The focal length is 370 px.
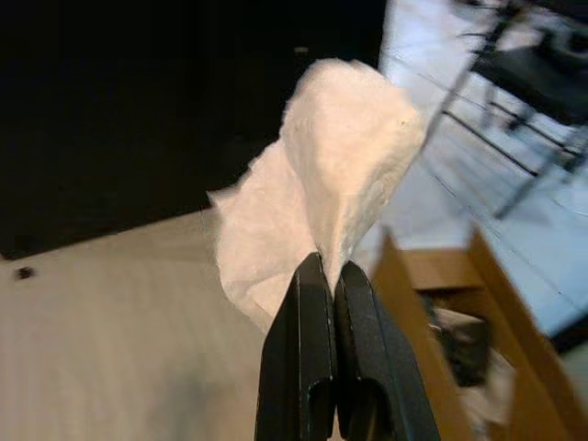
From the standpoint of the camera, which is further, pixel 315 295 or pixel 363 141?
pixel 363 141

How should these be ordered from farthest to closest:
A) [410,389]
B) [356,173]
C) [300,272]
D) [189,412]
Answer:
[189,412]
[356,173]
[300,272]
[410,389]

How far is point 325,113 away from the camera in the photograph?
0.13m

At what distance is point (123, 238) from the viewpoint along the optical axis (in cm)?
96.3

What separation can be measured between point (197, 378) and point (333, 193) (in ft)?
2.59

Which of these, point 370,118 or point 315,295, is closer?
point 315,295

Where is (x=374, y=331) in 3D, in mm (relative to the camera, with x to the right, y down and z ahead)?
(16, 22, 73)

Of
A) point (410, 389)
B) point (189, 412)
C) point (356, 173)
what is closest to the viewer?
point (410, 389)

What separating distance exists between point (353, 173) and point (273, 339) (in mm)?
60

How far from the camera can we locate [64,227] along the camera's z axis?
88.7 centimetres

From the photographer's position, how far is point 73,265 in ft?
2.96

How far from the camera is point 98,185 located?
2.755 feet

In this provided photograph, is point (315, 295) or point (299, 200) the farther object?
point (299, 200)

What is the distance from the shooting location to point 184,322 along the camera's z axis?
0.83 meters

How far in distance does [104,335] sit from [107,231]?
27.3cm

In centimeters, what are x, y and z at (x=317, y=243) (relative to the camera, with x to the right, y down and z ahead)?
(0.7, 0.8, 11.0)

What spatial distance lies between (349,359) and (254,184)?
9.3 cm

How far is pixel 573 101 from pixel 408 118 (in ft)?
3.44

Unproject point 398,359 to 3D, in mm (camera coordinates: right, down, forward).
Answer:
(19, 26, 68)

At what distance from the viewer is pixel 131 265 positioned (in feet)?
2.99

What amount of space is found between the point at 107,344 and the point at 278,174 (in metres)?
0.82

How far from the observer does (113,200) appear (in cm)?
88.8

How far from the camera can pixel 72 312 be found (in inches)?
32.82
